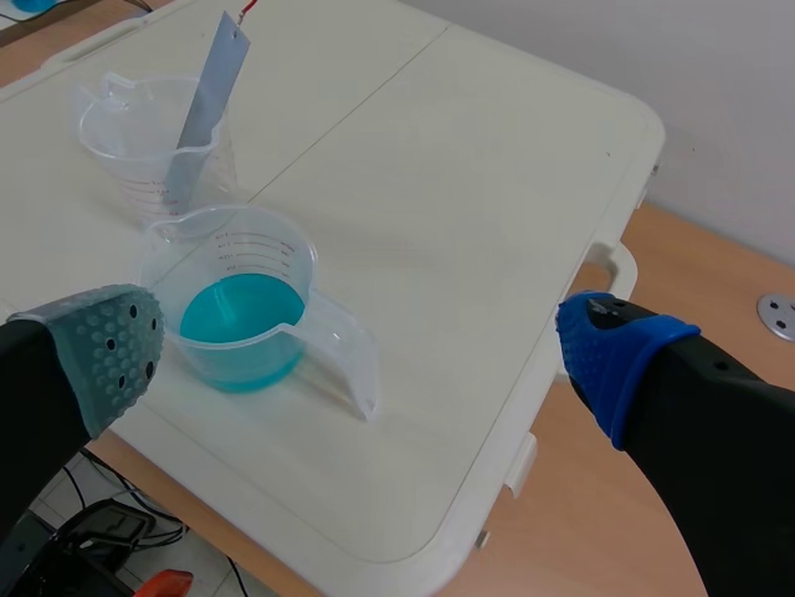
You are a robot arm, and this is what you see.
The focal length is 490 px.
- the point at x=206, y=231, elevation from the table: 7.4 centimetres
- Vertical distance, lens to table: 30.9 centimetres
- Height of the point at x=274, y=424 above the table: 0.0 centimetres
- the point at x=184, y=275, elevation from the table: 5.2 centimetres
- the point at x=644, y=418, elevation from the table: 22.7 centimetres
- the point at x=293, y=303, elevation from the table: 2.8 centimetres
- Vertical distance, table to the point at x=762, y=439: 25.0 centimetres
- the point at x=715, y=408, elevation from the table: 24.5 centimetres
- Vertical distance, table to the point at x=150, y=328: 21.1 centimetres
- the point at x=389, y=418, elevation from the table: 0.0 centimetres
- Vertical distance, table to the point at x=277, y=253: 6.0 centimetres
